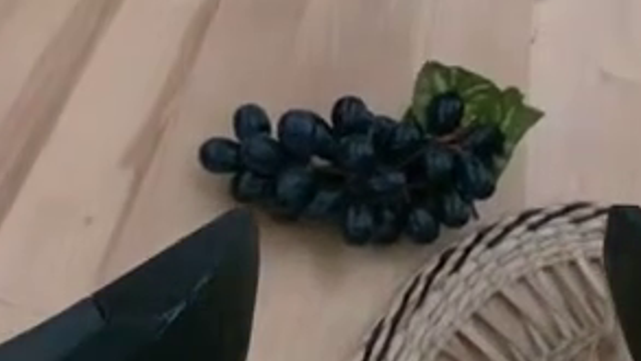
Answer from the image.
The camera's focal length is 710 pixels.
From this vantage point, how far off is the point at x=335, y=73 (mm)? Close to 382 mm.
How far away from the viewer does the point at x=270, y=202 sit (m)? 0.317 m or so.
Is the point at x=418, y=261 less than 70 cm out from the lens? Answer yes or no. Yes
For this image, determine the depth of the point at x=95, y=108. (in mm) It's 340 mm away.
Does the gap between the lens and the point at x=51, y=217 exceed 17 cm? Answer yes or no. Yes
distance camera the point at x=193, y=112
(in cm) 35.0 cm from the camera.
